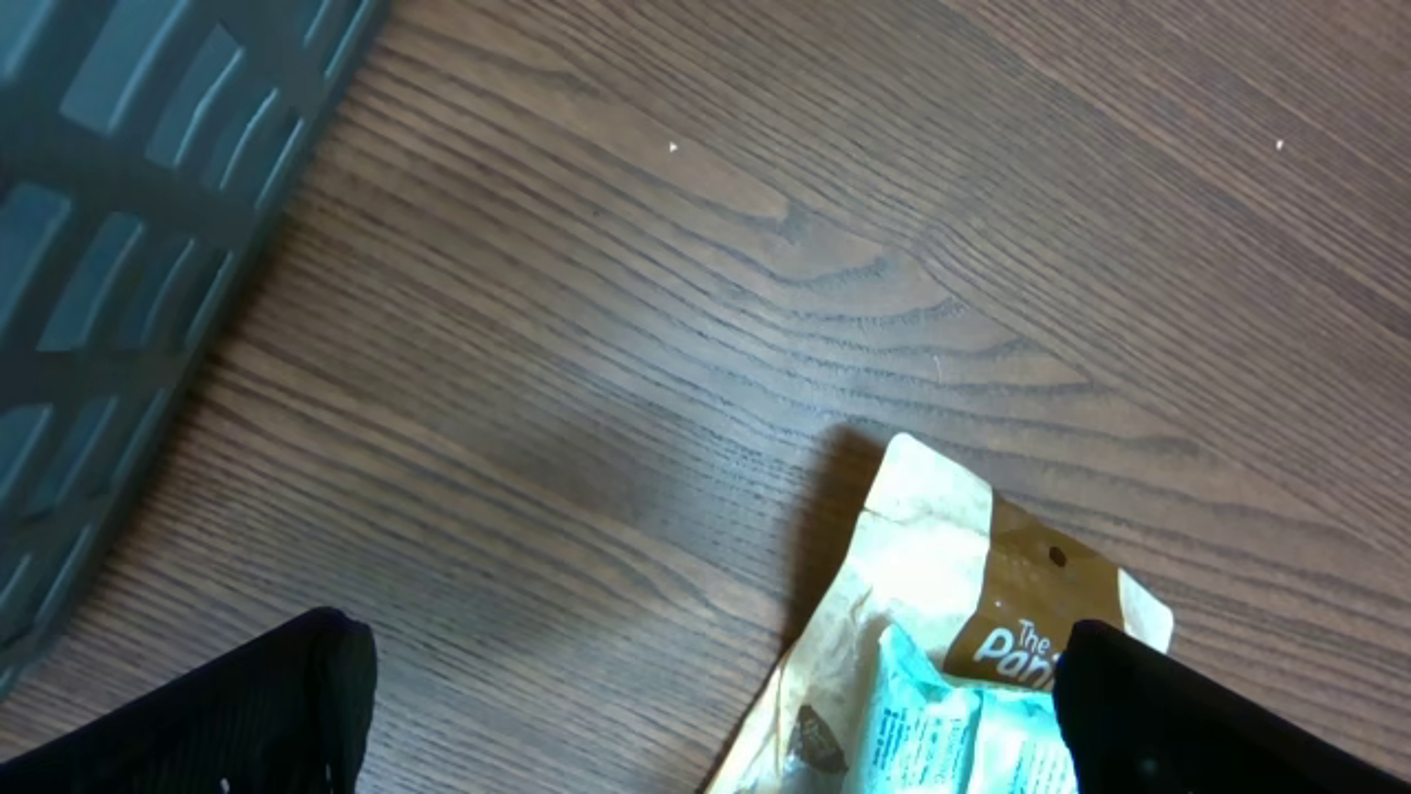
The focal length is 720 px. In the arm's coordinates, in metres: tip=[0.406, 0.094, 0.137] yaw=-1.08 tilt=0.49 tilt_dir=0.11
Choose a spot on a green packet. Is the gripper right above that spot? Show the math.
Green packet: at (957, 739)
Where the gripper would land: (621, 496)
Gap right in the picture ≈ 0.089 m
Gap up in the picture ≈ -0.061 m
Picture right, in the arm's axes = (cos(yaw), sin(yaw)) = (cos(-1.08), sin(-1.08)) = (0.471, -0.882)
Picture up, in the arm's axes = (-sin(yaw), cos(yaw)) = (0.882, 0.471)
Move = gap right * picture right + gap up * picture up = 0.089 * (0.471, -0.882) + (-0.061) * (0.882, 0.471) = (-0.012, -0.107) m
Goal = tip + move = (0.406, 0.094) + (-0.012, -0.107) = (0.394, -0.013) m
Distance to move = sqrt((-0.012)^2 + (-0.107)^2) = 0.108 m
Lined up (within 0.02 m)? 0.108 >= 0.02, so no
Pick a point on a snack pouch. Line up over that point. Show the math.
Snack pouch: at (957, 572)
Where the gripper would land: (621, 496)
Gap right in the picture ≈ 0.099 m
Gap up in the picture ≈ -0.020 m
Picture right, in the arm's axes = (cos(yaw), sin(yaw)) = (cos(-1.08), sin(-1.08)) = (0.471, -0.882)
Picture up, in the arm's axes = (-sin(yaw), cos(yaw)) = (0.882, 0.471)
Move = gap right * picture right + gap up * picture up = 0.099 * (0.471, -0.882) + (-0.020) * (0.882, 0.471) = (0.029, -0.097) m
Goal = tip + move = (0.406, 0.094) + (0.029, -0.097) = (0.435, -0.003) m
Distance to move = sqrt(0.029^2 + (-0.097)^2) = 0.101 m
Lined up to begin with (within 0.02 m)? 0.101 >= 0.02, so no
